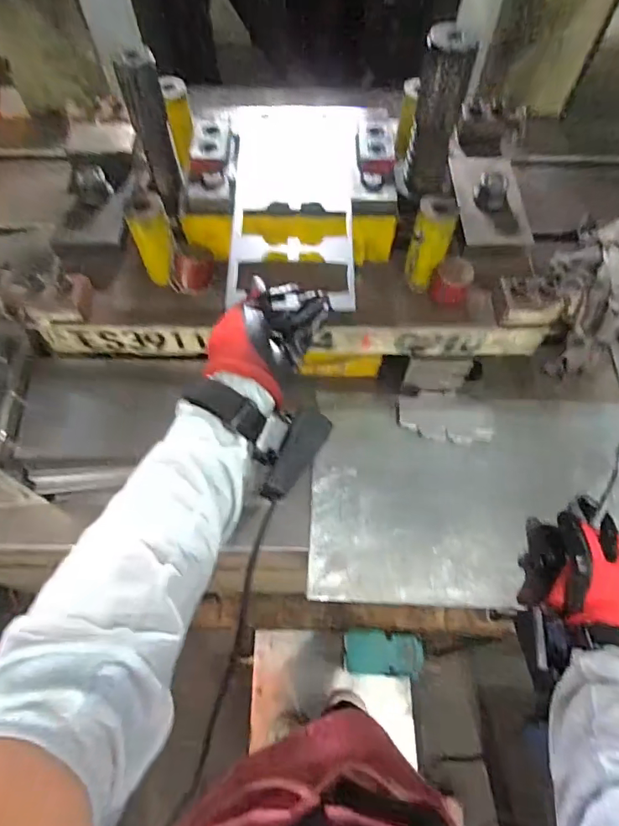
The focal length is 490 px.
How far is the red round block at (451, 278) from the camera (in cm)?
53.1
